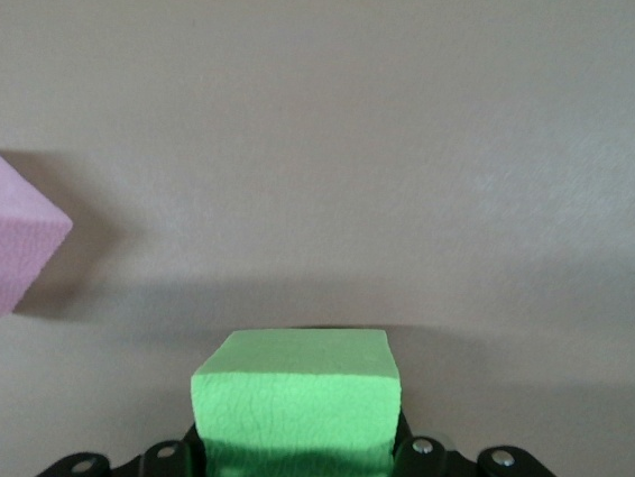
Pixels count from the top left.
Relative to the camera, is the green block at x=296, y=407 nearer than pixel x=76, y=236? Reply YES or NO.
YES
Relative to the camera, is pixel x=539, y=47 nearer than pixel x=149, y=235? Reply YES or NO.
YES
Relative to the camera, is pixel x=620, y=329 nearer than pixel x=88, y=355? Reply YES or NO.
YES
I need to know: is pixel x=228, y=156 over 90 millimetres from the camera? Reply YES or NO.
YES
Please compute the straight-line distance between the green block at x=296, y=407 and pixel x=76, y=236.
about 164 millimetres
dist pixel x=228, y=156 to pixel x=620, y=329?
about 191 millimetres
